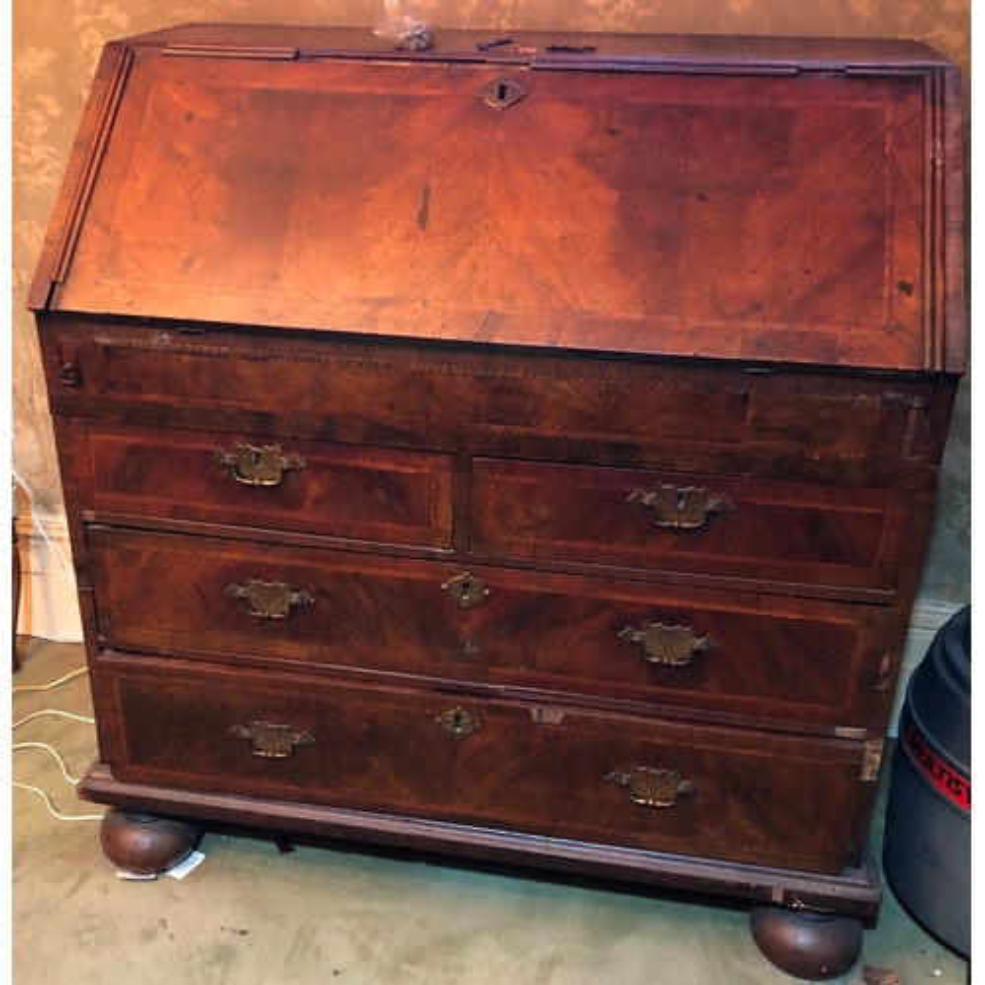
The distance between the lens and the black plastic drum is one hundred sixty-six centimetres.
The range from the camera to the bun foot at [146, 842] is one hundred seventy-seven centimetres.
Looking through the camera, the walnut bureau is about one hundred fifty-two centimetres away.
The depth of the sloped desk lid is one hundred fifty-three centimetres.
